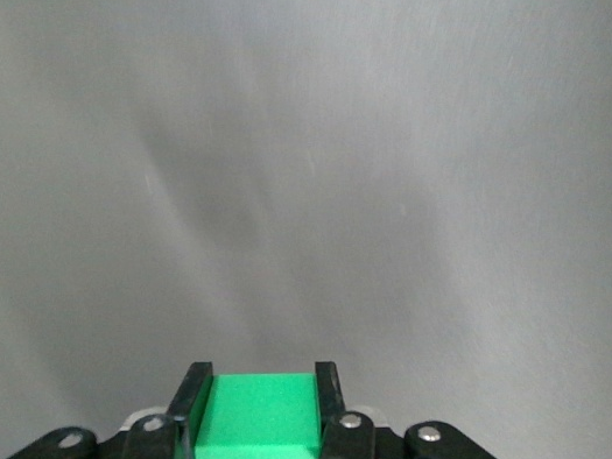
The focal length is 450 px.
[request] How far does point (449, 400) lie from the point of view of this shot? A rough figure will do. Tell me briefly.
[reply] Point (449, 400) sits 25 centimetres from the camera.
[request] Need depth of point (104, 295) from the camera. A rough figure will do. Tell me briefly.
[reply] In camera coordinates, point (104, 295) has a depth of 26 centimetres.
[request] Depth reading at point (464, 383)? A rough figure will do. Tell me briefly.
[reply] In camera coordinates, point (464, 383) has a depth of 25 centimetres.
[request] Point (13, 283) closer than point (529, 34)? Reply YES or NO.
[reply] NO
